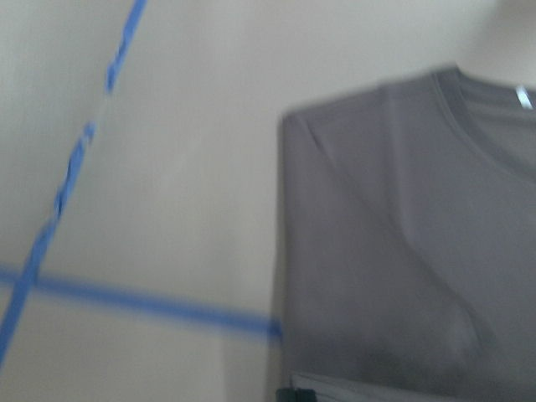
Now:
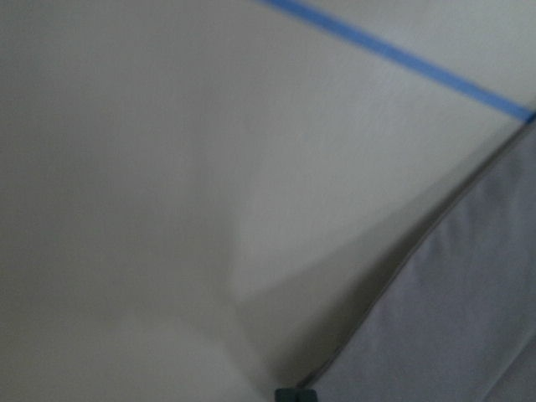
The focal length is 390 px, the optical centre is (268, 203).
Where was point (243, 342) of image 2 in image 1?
out of view
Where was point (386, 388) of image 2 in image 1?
out of view
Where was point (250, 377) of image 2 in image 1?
out of view
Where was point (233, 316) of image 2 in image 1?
out of view
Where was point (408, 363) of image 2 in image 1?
out of view
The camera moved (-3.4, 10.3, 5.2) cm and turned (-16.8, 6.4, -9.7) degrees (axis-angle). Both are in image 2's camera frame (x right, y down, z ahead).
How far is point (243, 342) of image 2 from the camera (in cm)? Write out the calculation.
Same point in image 1: out of view, so can't triangulate
Depth by eye ~ 19.4 cm
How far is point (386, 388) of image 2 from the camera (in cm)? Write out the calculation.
Same point in image 1: out of view, so can't triangulate
Depth by eye ~ 21.9 cm
